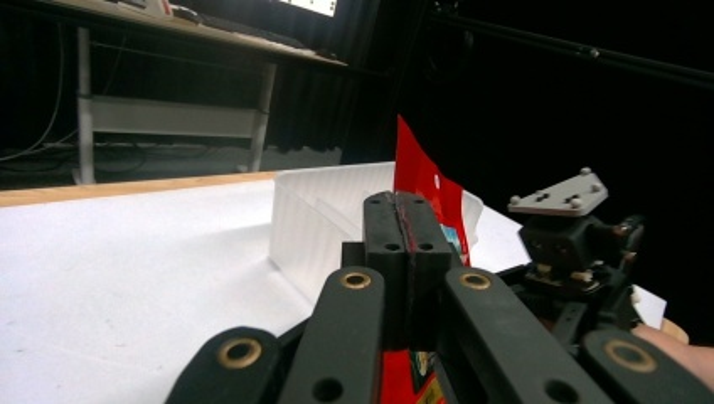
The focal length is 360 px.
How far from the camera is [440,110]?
4.114ft

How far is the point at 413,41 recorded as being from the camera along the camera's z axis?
1236 millimetres

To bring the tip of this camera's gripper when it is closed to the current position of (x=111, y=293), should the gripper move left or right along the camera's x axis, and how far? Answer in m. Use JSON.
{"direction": "left", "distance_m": 0.204}

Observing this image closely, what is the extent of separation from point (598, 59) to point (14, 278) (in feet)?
3.63

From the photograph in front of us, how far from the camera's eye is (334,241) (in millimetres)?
290

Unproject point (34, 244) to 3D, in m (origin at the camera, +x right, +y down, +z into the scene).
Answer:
(-0.274, 0.035, 0.304)

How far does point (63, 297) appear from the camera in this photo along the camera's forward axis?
10.59 inches

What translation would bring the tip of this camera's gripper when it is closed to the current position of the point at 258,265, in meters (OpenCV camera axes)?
(-0.109, 0.056, 0.251)

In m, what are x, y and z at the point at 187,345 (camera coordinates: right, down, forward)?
(-0.124, 0.103, 0.263)

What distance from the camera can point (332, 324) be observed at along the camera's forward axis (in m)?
0.06

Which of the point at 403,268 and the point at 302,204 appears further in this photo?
the point at 302,204

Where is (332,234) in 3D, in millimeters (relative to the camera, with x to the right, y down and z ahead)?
(-21, 25, 291)

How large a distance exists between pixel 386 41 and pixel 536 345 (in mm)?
1381

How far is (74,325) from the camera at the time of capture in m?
0.25

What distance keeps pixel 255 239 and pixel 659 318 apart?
1.827ft

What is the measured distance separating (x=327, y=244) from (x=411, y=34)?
44.95 inches

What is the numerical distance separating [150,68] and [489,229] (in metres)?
1.05

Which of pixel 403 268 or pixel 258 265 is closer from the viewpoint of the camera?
pixel 403 268

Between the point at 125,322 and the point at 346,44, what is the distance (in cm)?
125.7

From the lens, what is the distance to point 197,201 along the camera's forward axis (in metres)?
0.43

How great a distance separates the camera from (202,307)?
29.8cm

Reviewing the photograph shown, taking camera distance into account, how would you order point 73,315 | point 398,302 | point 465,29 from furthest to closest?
point 465,29 → point 73,315 → point 398,302

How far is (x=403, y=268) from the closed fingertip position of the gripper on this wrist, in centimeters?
3.2

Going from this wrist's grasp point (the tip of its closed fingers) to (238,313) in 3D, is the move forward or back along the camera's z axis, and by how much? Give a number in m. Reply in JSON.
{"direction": "forward", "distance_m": 0.190}

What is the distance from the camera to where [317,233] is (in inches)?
11.98

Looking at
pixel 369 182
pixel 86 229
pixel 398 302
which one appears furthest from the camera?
pixel 369 182

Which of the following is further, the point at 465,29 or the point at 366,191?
the point at 465,29
